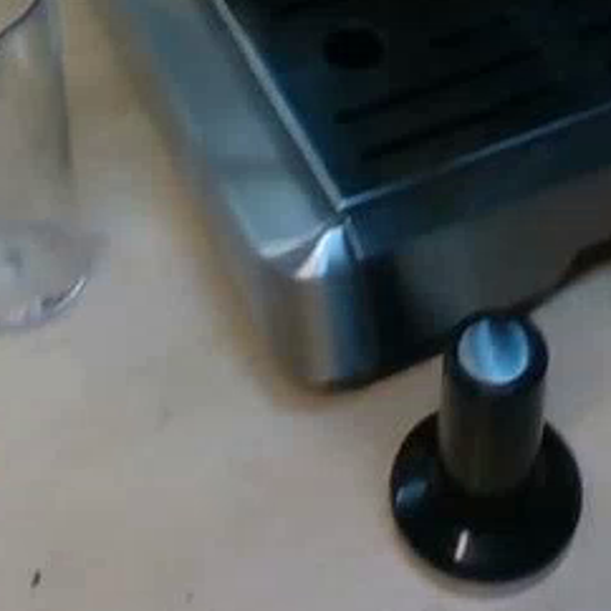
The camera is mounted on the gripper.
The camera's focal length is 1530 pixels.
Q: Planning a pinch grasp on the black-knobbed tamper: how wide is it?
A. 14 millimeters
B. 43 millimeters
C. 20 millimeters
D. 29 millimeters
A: B
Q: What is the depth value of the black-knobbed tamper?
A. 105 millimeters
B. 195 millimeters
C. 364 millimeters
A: C
